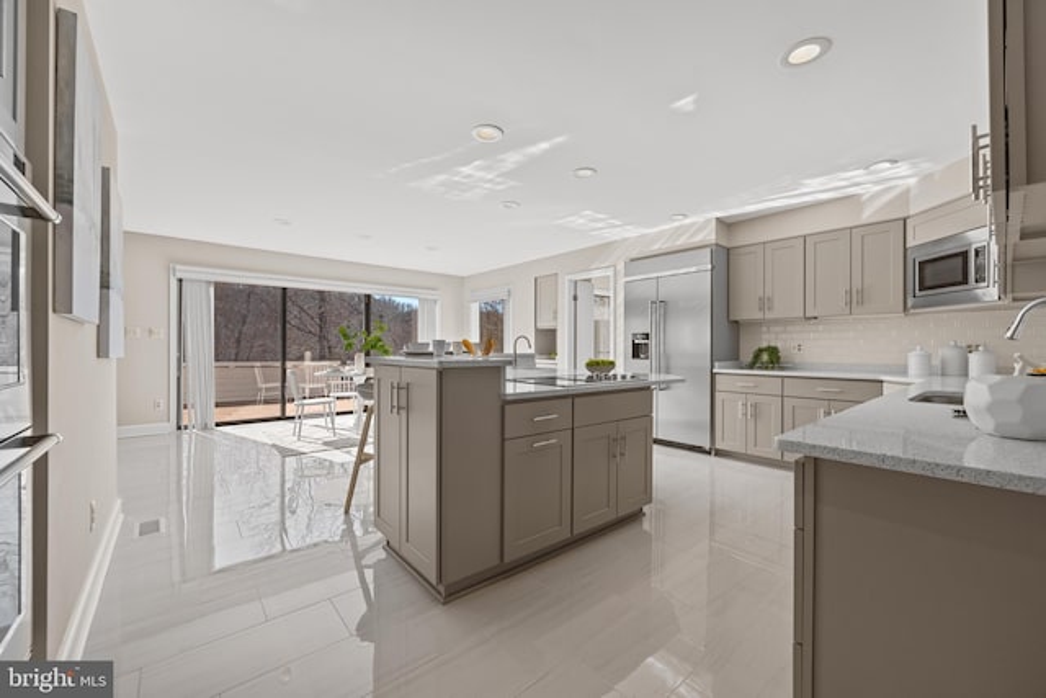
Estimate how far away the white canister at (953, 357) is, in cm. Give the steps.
Edges: (953, 341), (953, 377)
Real size ≈ 27.6 cm
Apparent size = 377 - 341 = 36 px
Focal length ≈ 450 px
Distance = focal length × real size / apparent size = 450 × 27.6 / 36 = 345.0 cm
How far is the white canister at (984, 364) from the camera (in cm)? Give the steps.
Edges: (982, 345), (982, 376)
Real size ≈ 22.1 cm
Apparent size = 376 - 345 = 31 px
Distance = focal length × real size / apparent size = 450 × 22.1 / 31 = 320.8 cm
